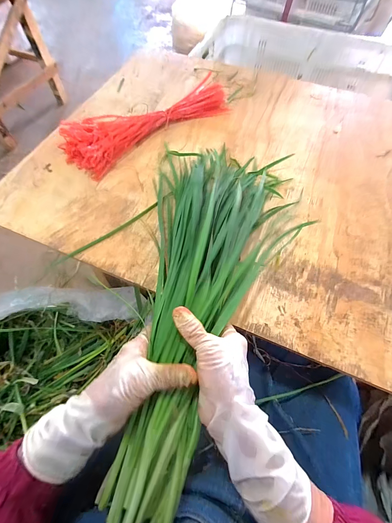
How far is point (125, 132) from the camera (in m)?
0.465
